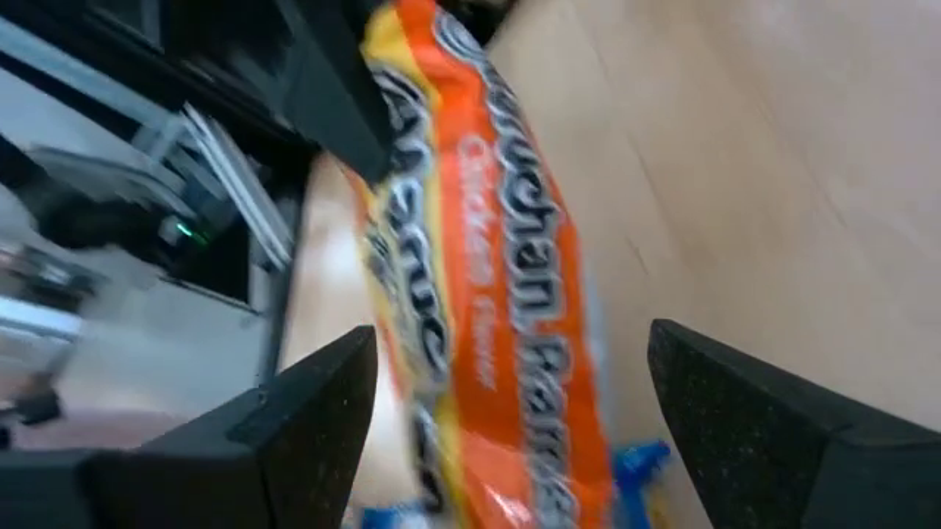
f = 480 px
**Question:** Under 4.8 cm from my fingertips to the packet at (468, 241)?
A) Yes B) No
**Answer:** A)

